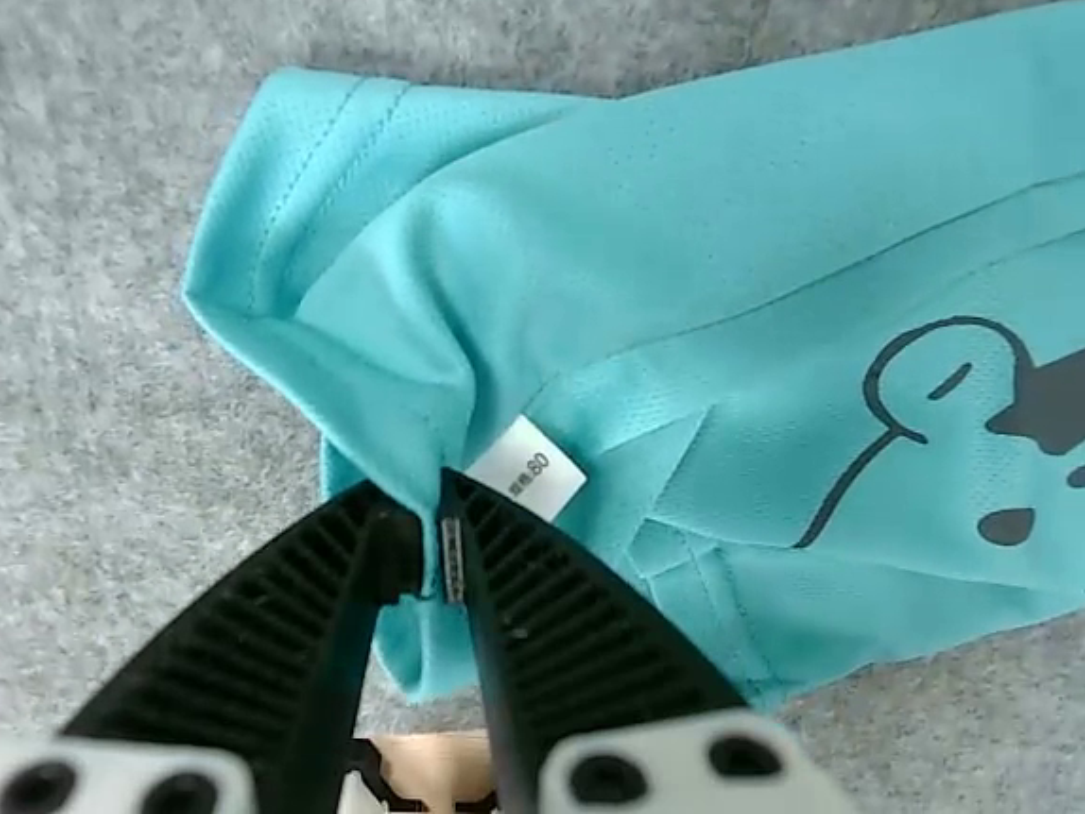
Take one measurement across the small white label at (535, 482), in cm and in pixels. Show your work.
Physical size ≈ 1.8 cm
Opposite edges: (494, 443), (563, 508)
Apparent size = √((563 − 494)² + (508 − 443)²) = 95 px
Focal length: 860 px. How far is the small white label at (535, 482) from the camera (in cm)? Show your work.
Distance from the camera = focal length × physical size ÷ apparent size = 860 × 1.8 ÷ 95 = 16.3 cm
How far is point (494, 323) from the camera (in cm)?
14.7
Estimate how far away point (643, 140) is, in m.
0.139
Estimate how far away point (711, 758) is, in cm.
7.5
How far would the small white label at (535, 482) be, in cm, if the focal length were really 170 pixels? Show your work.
Distance from the camera = focal length × physical size ÷ apparent size = 170 × 1.8 ÷ 95 = 3.2 cm
